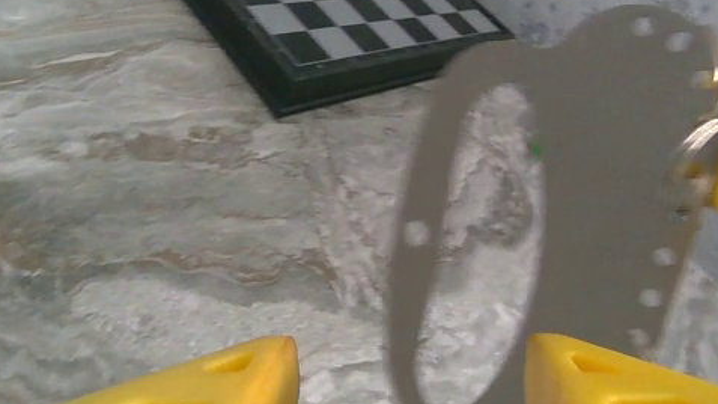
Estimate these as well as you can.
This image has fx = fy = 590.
1. How far ahead, along the approach direction, is the grey holed metal plate seen at [629, 94] from the gripper fingers? [mm] A rough figure will do. Digits only.
53
2. What translation, sideways and vertical only, points the jaws at the grey holed metal plate seen at [629, 94]? [mm] A rough figure will do. Digits only. Count left and down as positive.
-48, -27
